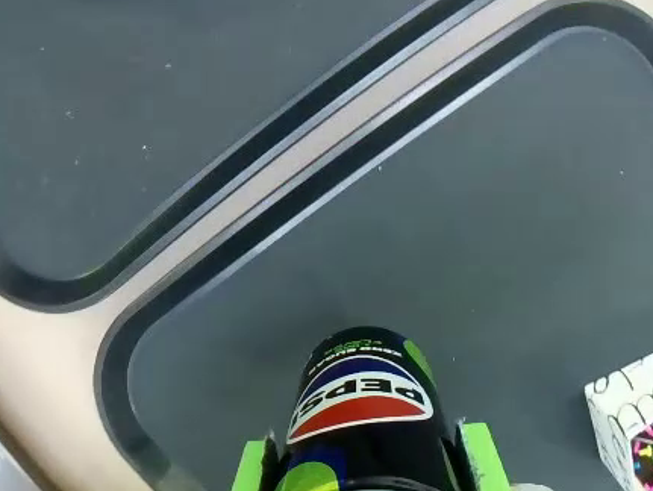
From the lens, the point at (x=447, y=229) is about 24.4 centimeters away.
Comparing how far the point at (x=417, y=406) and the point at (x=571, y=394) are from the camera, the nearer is the point at (x=417, y=406).
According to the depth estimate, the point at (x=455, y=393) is 25.8 centimeters from the camera.
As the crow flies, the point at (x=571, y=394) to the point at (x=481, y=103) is 15.4 centimeters.
